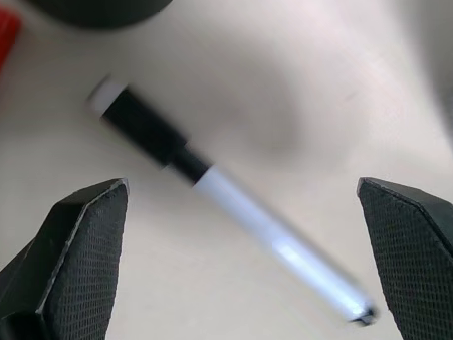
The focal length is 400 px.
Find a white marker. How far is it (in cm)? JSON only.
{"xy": [223, 200], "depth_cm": 12.8}
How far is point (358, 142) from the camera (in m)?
0.131
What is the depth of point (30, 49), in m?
0.124
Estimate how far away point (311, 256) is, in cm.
13.0
